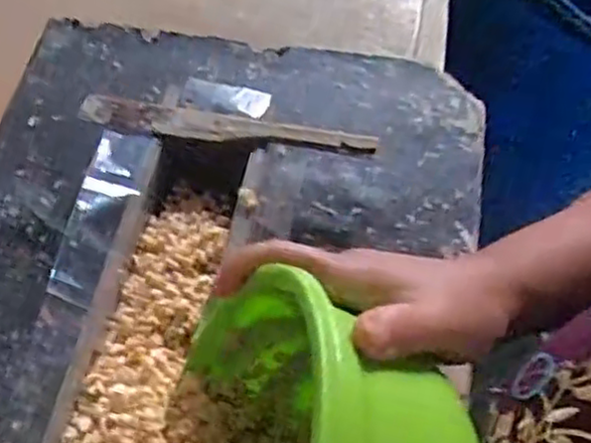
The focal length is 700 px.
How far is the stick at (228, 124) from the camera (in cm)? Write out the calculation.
Edges: (79, 109), (375, 152)
Real size ~ 22.3 cm
Size in the image = sqrt((375 - 79)**2 + (152 - 109)**2) = 299 px
Distance = focal length * real size / size in the image = 700 * 22.3 / 299 = 52.2 cm
